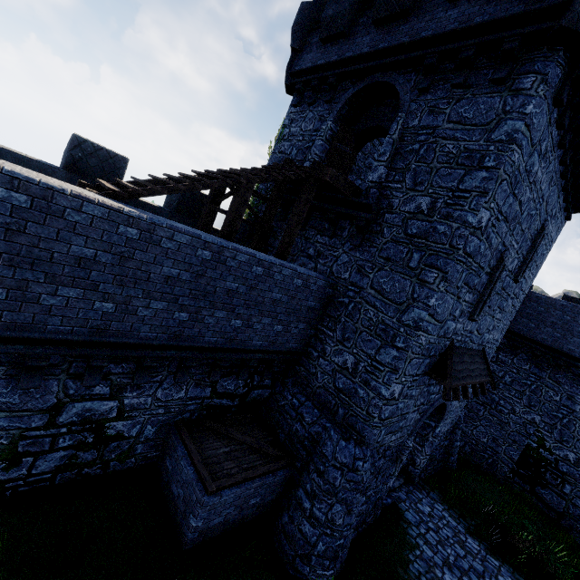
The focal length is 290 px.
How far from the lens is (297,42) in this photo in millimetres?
12477

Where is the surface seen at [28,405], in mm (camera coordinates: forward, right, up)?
(5750, -5184, -2291)

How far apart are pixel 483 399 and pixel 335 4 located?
21222 millimetres

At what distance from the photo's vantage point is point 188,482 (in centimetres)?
698

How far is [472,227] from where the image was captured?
7164 mm

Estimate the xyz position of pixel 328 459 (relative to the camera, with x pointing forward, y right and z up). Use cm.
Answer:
(775, 103, -454)

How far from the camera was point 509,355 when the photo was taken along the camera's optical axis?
680 inches

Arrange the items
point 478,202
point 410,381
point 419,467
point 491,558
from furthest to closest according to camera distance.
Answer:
1. point 419,467
2. point 491,558
3. point 410,381
4. point 478,202

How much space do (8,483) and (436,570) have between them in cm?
1147

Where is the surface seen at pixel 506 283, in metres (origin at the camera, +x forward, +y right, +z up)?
(10.67, 7.95, 0.25)

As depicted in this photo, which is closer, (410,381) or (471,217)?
(471,217)

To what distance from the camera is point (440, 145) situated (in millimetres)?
7965

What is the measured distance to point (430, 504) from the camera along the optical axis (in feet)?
38.3

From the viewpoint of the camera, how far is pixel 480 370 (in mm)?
11562

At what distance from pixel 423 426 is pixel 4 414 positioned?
549 inches

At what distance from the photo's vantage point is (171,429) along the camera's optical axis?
8055mm

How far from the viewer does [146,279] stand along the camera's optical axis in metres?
5.75

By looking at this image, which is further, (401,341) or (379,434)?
(379,434)

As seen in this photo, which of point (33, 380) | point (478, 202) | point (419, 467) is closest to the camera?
point (33, 380)

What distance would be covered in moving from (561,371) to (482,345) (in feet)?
25.5

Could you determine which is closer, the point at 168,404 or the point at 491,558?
the point at 168,404

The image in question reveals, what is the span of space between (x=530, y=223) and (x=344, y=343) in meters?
7.52

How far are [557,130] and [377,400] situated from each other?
8852 millimetres
